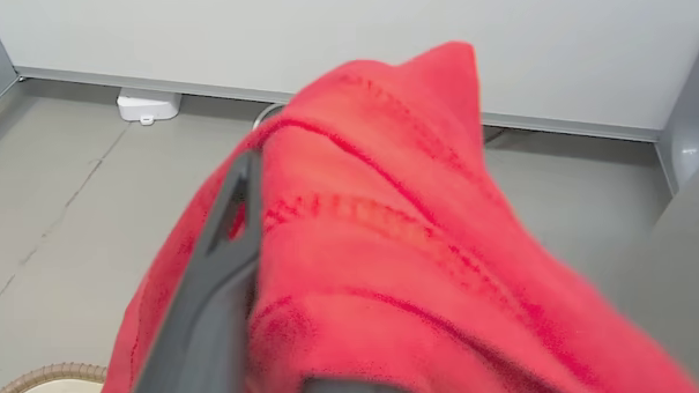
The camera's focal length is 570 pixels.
Input: camera to the surface at (x=45, y=383) distance pls
(a) 0.419 m (b) 0.678 m
Output: (a) 0.419 m
Input: camera to the surface at (x=682, y=29) distance pls
(a) 0.600 m (b) 3.050 m (c) 1.032 m (d) 1.774 m
Output: (a) 0.600 m
Input: camera to the surface at (x=125, y=41) distance pls
(a) 1.116 m (b) 0.324 m (c) 0.739 m (d) 0.489 m
Output: (c) 0.739 m
Input: camera to the surface at (x=170, y=136) distance pls
(a) 0.352 m (b) 0.817 m (c) 0.231 m (d) 0.536 m
Output: (b) 0.817 m
Input: camera to the surface at (x=274, y=82) distance pls
(a) 2.613 m (b) 1.722 m (c) 0.748 m (d) 1.135 m
Output: (c) 0.748 m
